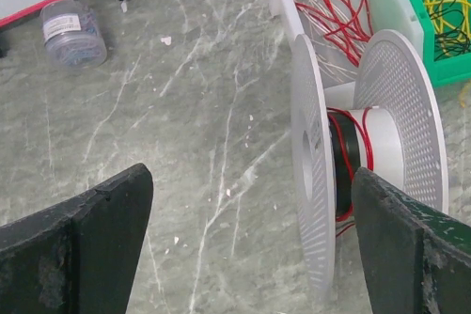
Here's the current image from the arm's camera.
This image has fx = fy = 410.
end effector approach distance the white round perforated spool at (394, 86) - 4.6 in.
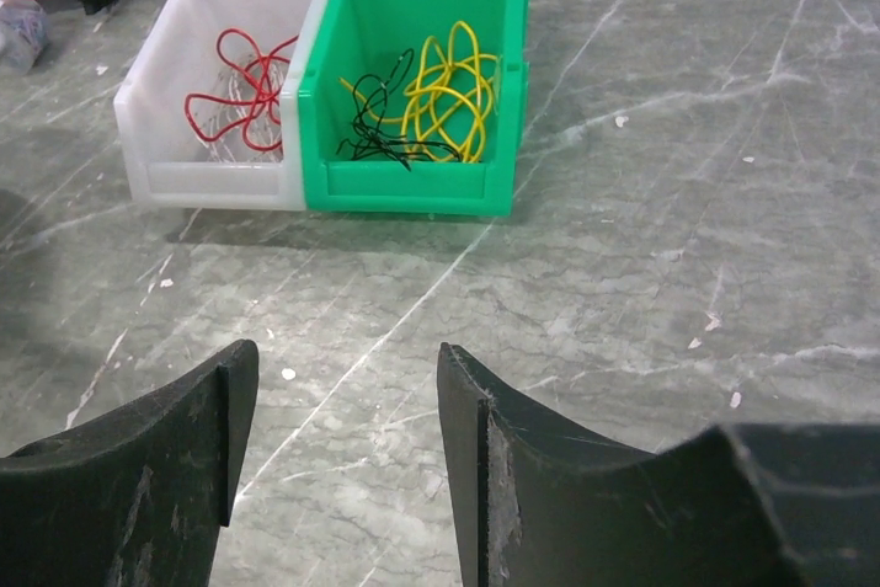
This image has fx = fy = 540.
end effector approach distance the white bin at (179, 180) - 7.4 in.
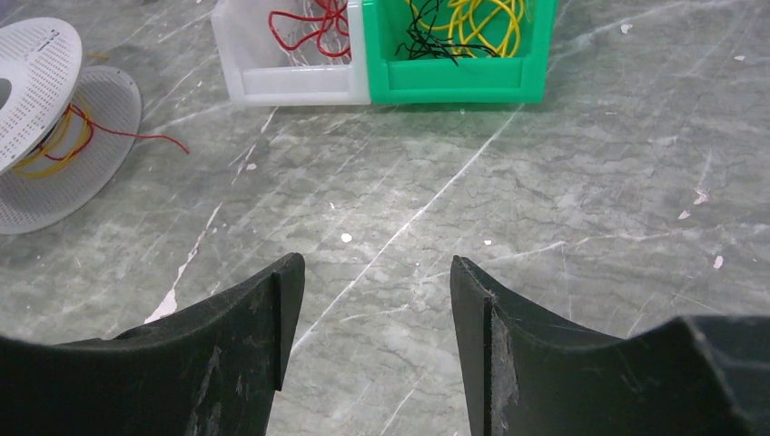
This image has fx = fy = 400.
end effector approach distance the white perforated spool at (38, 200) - 6.6 in.
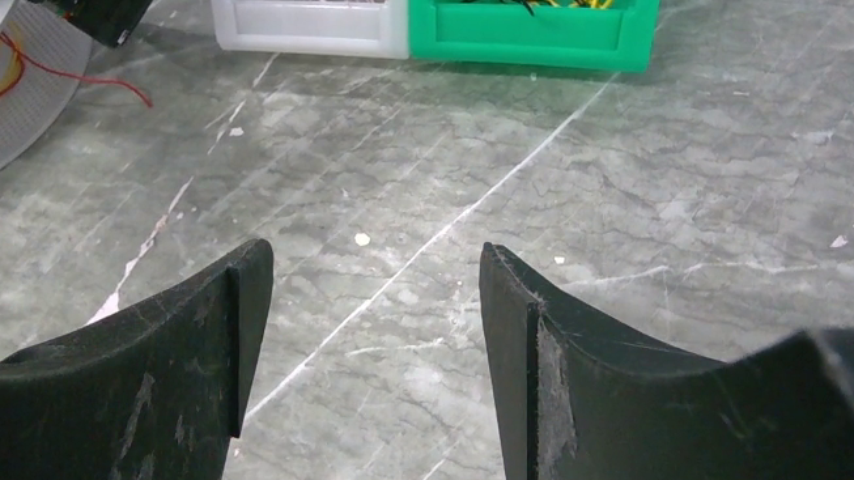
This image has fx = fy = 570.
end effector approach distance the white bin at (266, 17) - 8.0 in.
